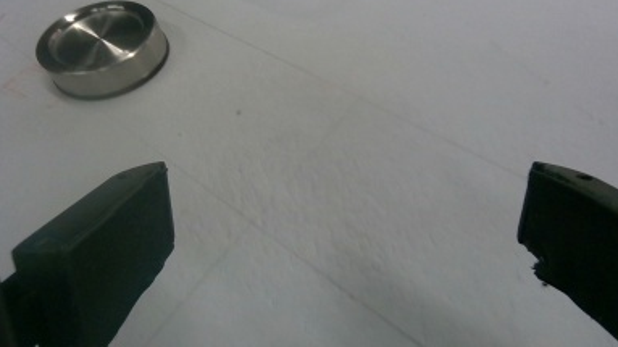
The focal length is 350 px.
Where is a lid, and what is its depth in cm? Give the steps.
Location: (102, 47)
Opposite edges: (50, 76), (156, 22)
Apparent size = √((156 − 50)² + (76 − 22)²) = 119 px
Actual size ≈ 6.7 cm
Distance from the camera = focal length × actual size / apparent size = 350 × 6.7 / 119 = 19.7 cm
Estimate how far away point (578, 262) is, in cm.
7.4
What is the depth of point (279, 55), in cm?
22.3
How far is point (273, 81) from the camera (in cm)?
21.0
